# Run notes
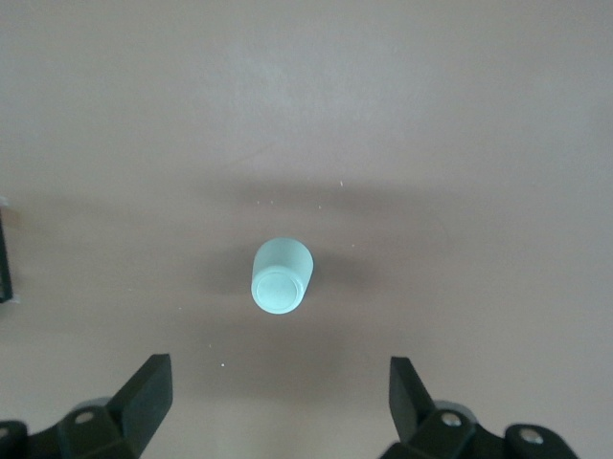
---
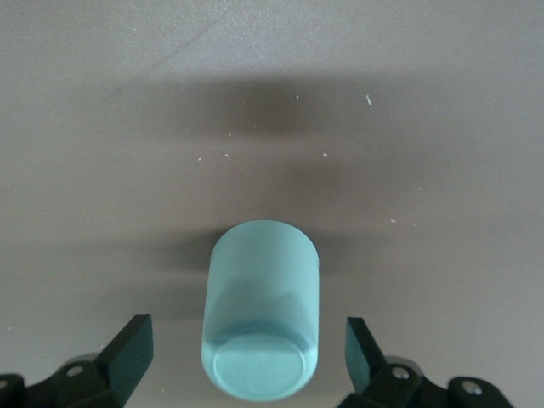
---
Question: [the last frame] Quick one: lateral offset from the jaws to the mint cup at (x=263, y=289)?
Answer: Right: 5 mm.

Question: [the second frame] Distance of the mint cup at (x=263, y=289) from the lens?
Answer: Roughly 167 mm.

